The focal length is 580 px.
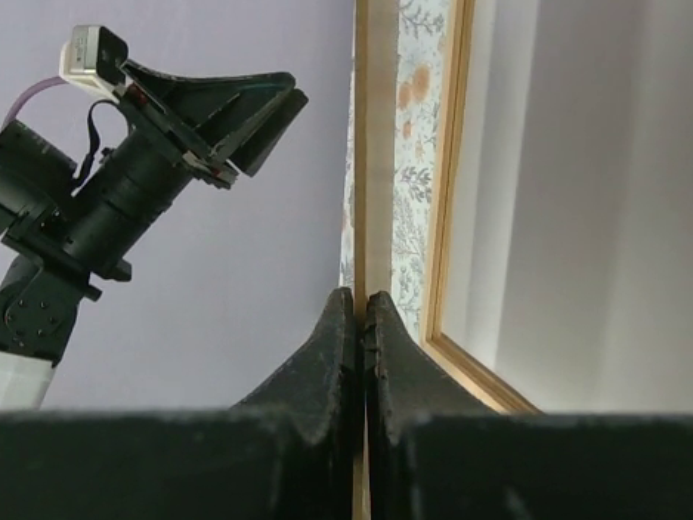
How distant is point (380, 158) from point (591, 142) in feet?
0.97

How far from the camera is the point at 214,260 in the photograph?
0.86m

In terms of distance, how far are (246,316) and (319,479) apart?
0.86 metres

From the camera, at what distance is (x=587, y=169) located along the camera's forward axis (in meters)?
0.37

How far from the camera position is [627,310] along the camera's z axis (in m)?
0.34

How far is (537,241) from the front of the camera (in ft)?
1.38

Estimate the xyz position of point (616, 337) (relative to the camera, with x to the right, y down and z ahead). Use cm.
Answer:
(16.7, 4.8, 35.2)

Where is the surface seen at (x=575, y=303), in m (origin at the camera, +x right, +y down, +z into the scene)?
(0.154, 0.029, 0.385)

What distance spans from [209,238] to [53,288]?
1.378ft

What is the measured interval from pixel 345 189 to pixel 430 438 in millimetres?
789

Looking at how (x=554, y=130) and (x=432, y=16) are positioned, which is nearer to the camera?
(x=554, y=130)

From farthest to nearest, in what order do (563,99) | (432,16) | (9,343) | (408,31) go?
(408,31), (432,16), (9,343), (563,99)

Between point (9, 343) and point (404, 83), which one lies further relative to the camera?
point (404, 83)

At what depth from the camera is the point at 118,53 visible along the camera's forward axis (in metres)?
0.45

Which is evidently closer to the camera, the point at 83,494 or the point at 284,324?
the point at 83,494

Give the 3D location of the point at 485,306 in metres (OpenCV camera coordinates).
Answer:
(0.118, 0.039, 0.490)

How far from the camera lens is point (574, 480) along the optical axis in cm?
3.2

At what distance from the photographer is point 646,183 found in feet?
1.06

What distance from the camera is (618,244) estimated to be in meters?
0.35

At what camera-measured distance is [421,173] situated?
0.59m

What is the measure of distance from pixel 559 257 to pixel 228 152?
0.24 meters

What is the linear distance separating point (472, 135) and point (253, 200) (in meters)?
0.43

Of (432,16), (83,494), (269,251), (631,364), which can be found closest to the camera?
(83,494)
